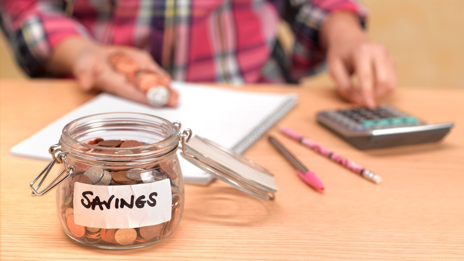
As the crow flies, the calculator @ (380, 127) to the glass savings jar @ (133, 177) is 0.328 metres.
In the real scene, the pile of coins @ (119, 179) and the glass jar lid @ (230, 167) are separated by 0.089 metres, point to point.
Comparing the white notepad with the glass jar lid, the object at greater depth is the white notepad.
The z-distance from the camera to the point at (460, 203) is 0.582 metres.
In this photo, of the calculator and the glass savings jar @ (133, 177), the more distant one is the calculator.
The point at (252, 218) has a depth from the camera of 0.542 metres.
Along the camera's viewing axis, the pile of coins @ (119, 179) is 0.473 metres out.
